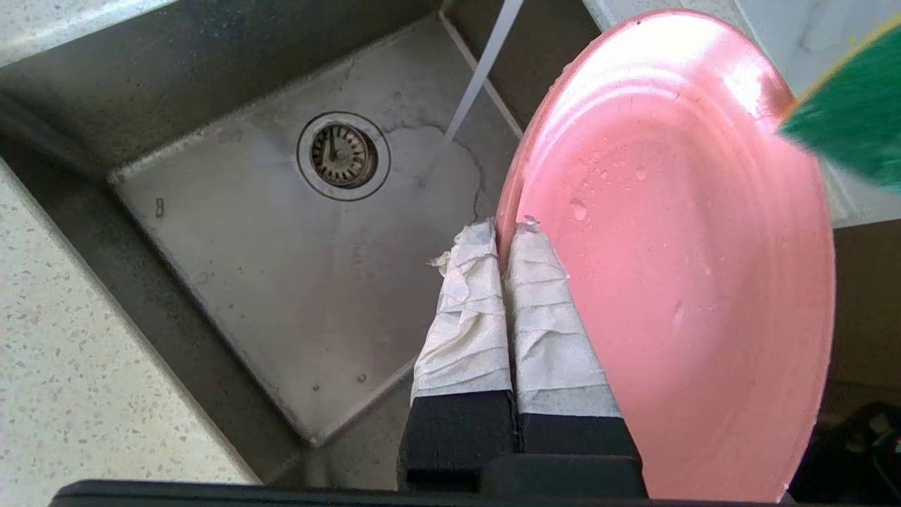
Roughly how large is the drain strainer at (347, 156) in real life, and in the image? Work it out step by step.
Actual span ≈ 11.6 cm
Edges: (298, 156), (389, 156)
Span in the image = 389 − 298 = 91 px
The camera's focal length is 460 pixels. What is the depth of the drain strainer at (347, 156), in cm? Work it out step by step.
Depth = focal length × actual span ÷ span in the image = 460 × 11.6 ÷ 91 = 58.6 cm
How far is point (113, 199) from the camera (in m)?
0.49
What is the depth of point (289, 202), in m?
0.56
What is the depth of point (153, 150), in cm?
51.4
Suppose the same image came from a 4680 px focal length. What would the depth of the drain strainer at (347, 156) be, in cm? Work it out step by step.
Depth = focal length × actual span ÷ span in the image = 4680 × 11.6 ÷ 91 = 596.6 cm
